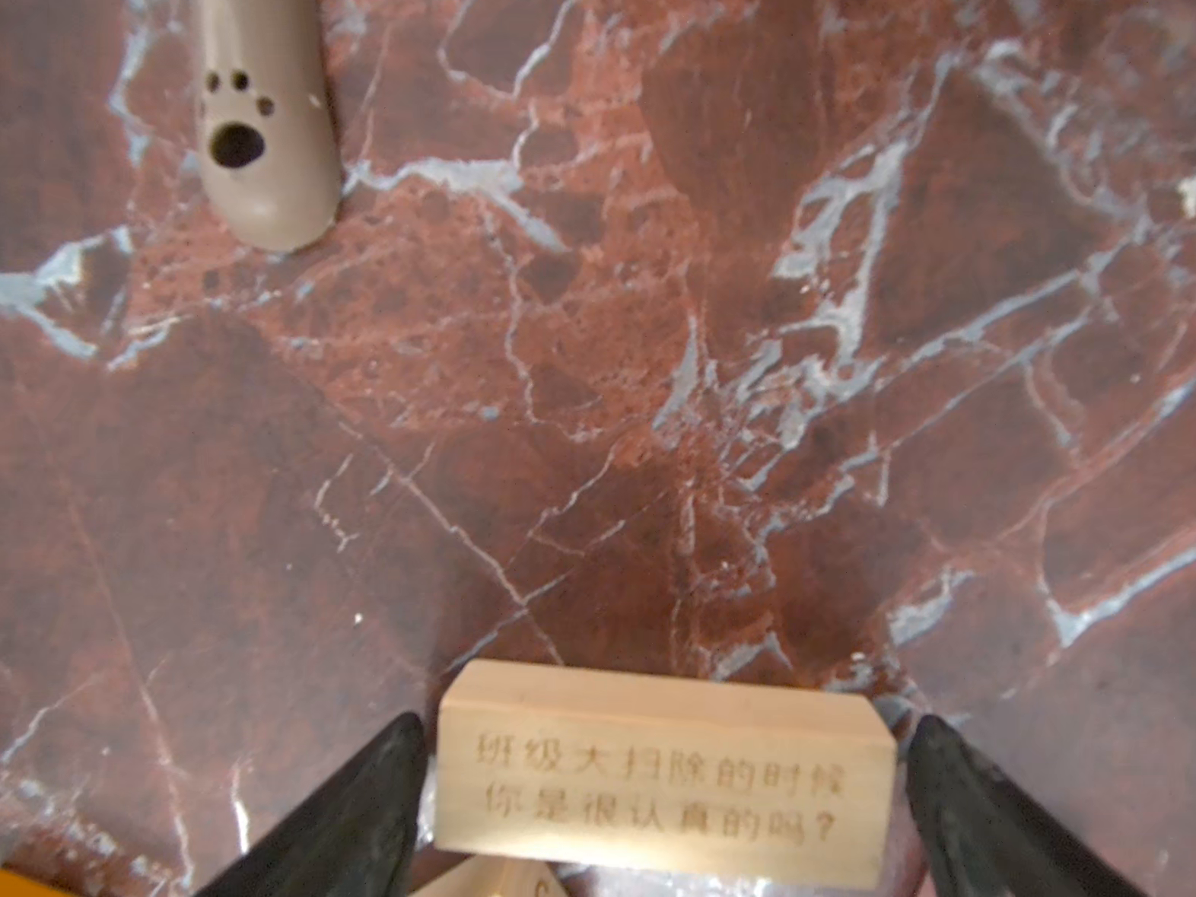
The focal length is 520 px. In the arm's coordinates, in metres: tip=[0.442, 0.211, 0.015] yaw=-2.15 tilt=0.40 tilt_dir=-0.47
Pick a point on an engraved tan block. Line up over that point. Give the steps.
Engraved tan block: at (606, 768)
Going straight down, the gripper lands at: (656, 738)
Gap right in the picture ~ -0.007 m
Gap up in the picture ~ 0.002 m
Picture right, in the arm's axes = (cos(yaw), sin(yaw)) = (cos(-2.15), sin(-2.15)) = (-0.547, -0.837)
Picture up, in the arm's axes = (-sin(yaw), cos(yaw)) = (0.837, -0.547)
Move = gap right * picture right + gap up * picture up = -0.007 * (-0.547, -0.837) + 0.002 * (0.837, -0.547) = (0.006, 0.005) m
Goal = tip + move = (0.442, 0.211) + (0.006, 0.005) = (0.448, 0.216) m
Length of the move = sqrt(0.006**2 + 0.005**2) = 0.008 m
Lined up already (within 0.02 m)? 0.008 < 0.02, so yes
